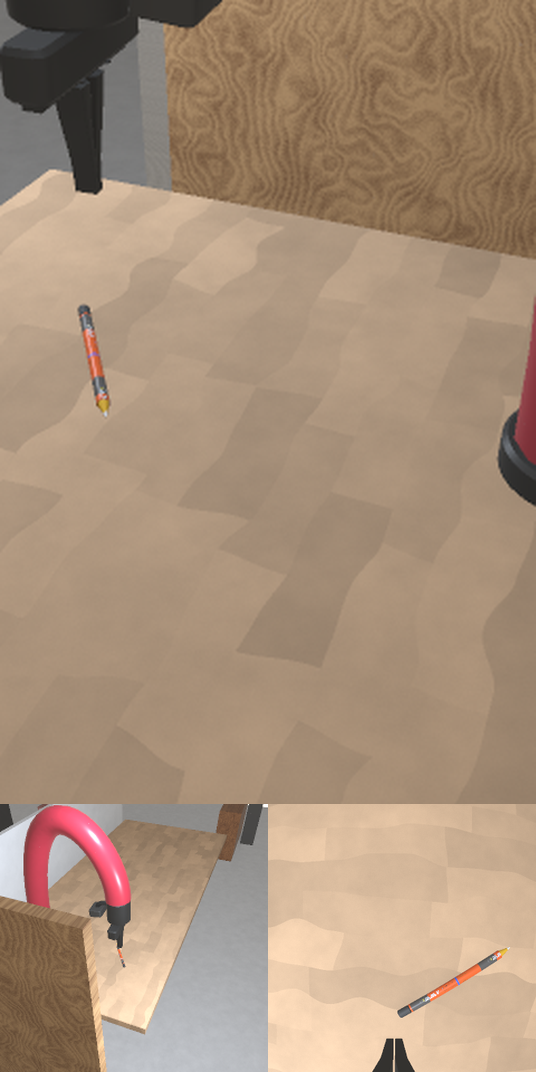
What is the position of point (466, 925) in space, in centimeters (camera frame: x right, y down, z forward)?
(6.2, -1.3, 21.4)

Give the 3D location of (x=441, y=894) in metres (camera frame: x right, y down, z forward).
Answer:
(0.037, -0.041, 0.213)

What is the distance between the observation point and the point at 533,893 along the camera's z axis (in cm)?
21.3

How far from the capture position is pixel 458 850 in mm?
211

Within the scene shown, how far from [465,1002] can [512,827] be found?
0.193 meters

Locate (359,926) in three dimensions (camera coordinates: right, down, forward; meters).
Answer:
(-0.040, -0.011, 0.214)

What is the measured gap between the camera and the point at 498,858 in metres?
0.212

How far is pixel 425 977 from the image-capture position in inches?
8.48

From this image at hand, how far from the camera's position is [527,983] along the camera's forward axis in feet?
0.709

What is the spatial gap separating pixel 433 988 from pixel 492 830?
6.80 inches

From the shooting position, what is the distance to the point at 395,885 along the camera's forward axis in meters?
0.212

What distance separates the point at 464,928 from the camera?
214 mm

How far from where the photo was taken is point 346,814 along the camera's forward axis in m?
0.210

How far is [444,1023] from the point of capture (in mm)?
217

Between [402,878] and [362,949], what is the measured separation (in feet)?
0.253
